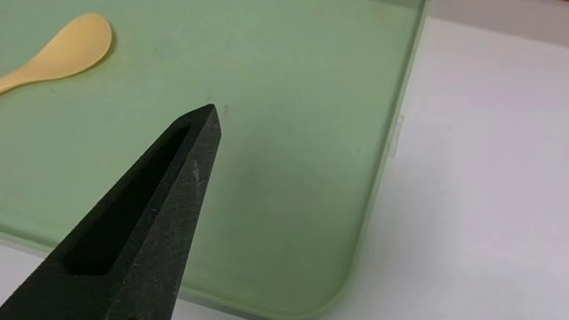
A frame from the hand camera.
the spot at pixel (x=561, y=160) distance from lens = 294 mm
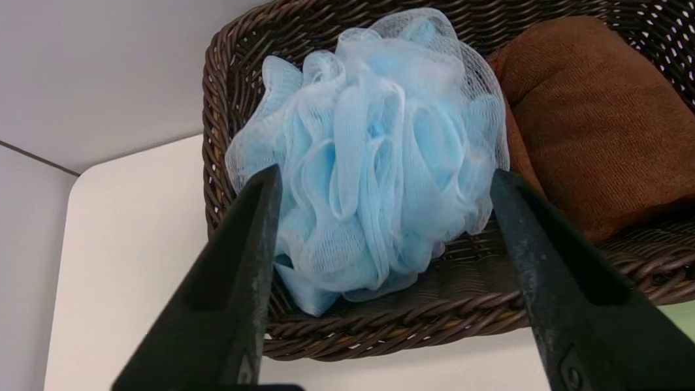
the spot at pixel (x=524, y=357) distance from lens = 244 mm
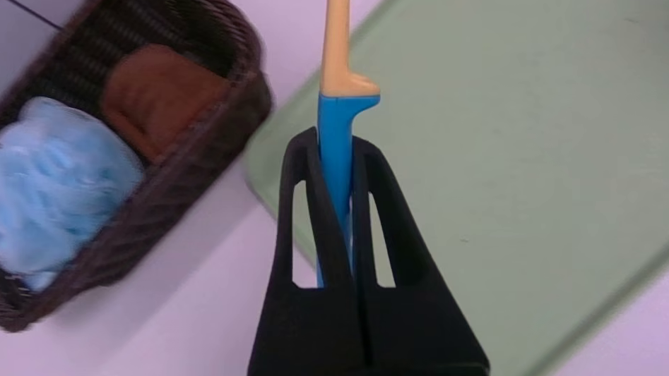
the rolled dark brown towel @ (x=160, y=94) distance from lens = 358 mm
